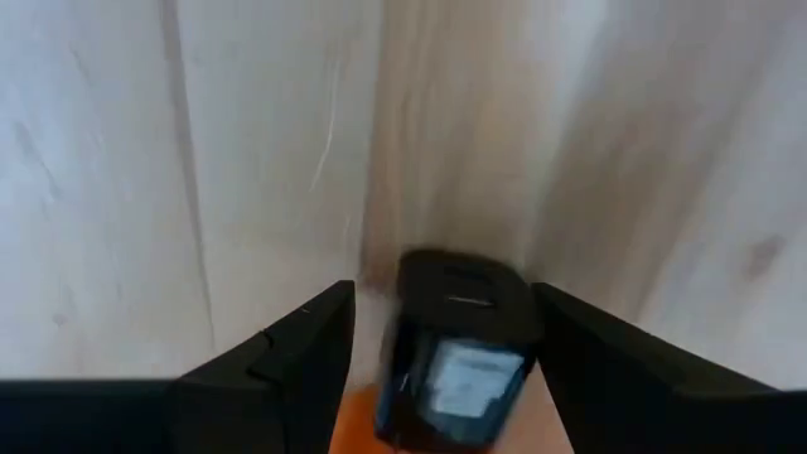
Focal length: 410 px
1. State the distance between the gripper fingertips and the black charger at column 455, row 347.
About 2.4 cm from the black charger at column 455, row 347.
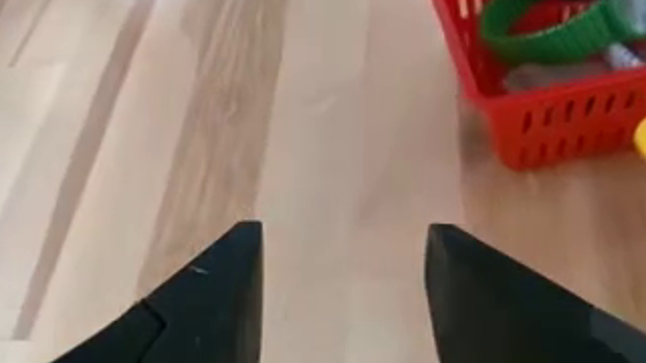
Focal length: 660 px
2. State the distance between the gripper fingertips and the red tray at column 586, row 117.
About 15.9 cm from the red tray at column 586, row 117.
